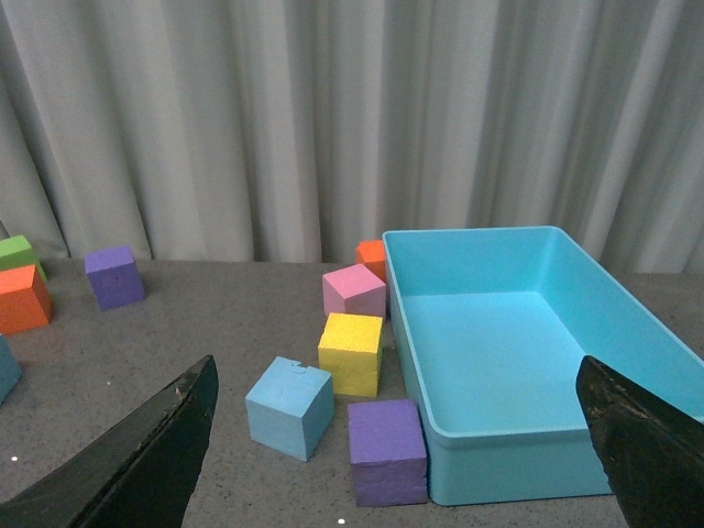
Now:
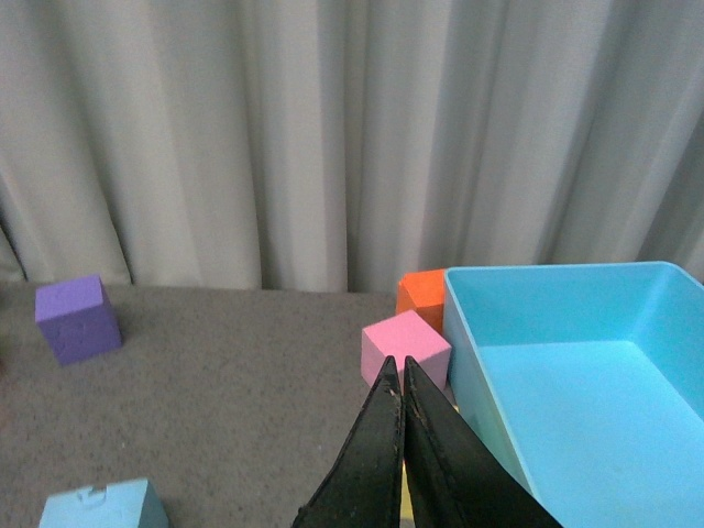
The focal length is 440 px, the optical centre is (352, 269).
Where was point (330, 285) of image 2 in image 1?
[307, 257]
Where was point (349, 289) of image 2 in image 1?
[323, 261]
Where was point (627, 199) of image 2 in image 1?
[534, 184]
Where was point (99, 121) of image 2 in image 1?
[131, 130]
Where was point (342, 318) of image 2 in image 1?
[315, 279]
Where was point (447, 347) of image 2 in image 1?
[382, 285]
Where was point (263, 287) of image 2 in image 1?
[255, 260]
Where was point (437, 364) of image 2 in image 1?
[376, 299]
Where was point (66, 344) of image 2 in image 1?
[106, 293]
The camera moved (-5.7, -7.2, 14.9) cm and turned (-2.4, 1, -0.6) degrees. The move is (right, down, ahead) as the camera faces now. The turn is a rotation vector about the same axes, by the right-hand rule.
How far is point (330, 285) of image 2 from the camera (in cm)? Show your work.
Match in image 1: (307, 257)
Lens distortion: small
Corrected for the turn = (307, 257) rotated by (2.4, -1, 0.6) degrees = (299, 238)
Parallax in y = 238 − 285 = -47 px
Pixels from centre = 238 − 269 = -31 px
Depth = (focal length × move down − pixels from centre × move ahead) / parallax = (440 × (-7.2) − (-31) × 14.9) / (-47) = (-3168 − (-461.9)) / (-47) = -2706.1 / (-47) = 57.6 cm
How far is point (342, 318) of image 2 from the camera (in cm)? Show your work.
Match in image 1: (315, 279)
Lens distortion: small
Corrected for the turn = (315, 279) rotated by (2.4, -1, 0.6) degrees = (307, 260)
Parallax in y = 260 − 318 = -58 px
Pixels from centre = 260 − 269 = -9 px
Depth = (focal length × move down − pixels from centre × move ahead) / parallax = (440 × (-7.2) − (-9) × 14.9) / (-58) = (-3168 − (-134.1)) / (-58) = -3033.9 / (-58) = 52.3 cm
